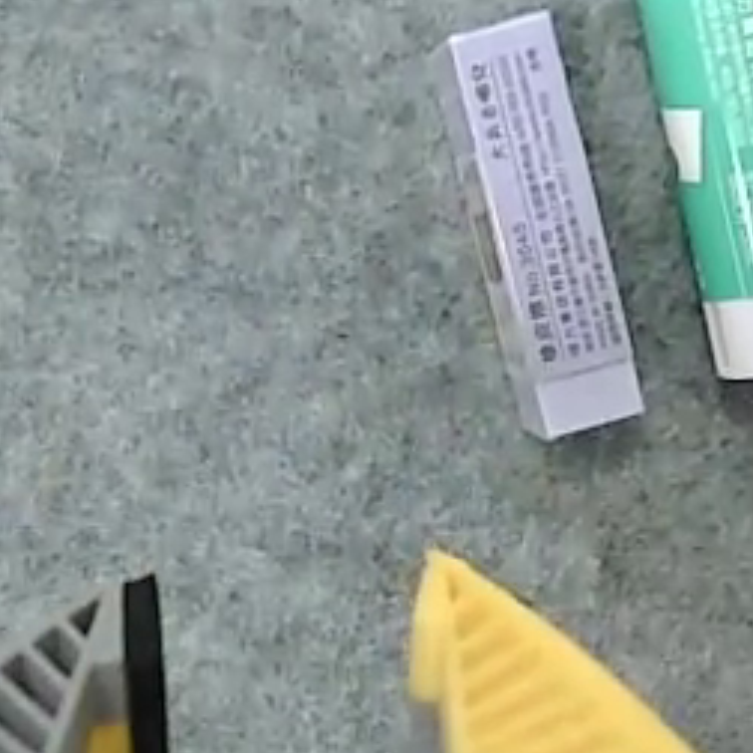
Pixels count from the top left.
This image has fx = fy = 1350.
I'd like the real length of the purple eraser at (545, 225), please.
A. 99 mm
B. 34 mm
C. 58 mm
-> C. 58 mm
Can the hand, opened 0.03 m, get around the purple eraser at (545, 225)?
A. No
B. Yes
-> B. Yes
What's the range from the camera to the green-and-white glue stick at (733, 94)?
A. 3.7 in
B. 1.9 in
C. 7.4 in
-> C. 7.4 in
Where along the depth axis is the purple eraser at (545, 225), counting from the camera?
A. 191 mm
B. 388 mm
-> A. 191 mm
